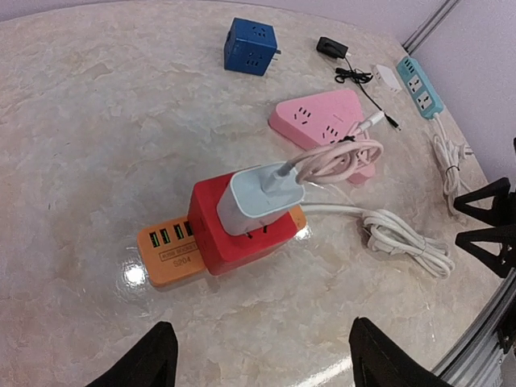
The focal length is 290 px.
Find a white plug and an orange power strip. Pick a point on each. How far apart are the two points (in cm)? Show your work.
White plug: at (258, 197), depth ≈ 15.2 cm
Orange power strip: at (165, 255), depth ≈ 22.0 cm
Offset across the image ≈ 9.0 cm
Depth offset = 22.0 - 15.2 = 6.8 cm
Total distance = sqrt(offset across the image^2 + depth offset^2) = sqrt(9.0^2 + 6.8^2) = 11.3 cm
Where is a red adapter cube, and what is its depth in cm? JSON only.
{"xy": [230, 242], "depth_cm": 18.1}
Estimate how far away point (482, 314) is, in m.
0.361
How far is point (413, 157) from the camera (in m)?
0.448
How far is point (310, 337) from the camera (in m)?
0.260
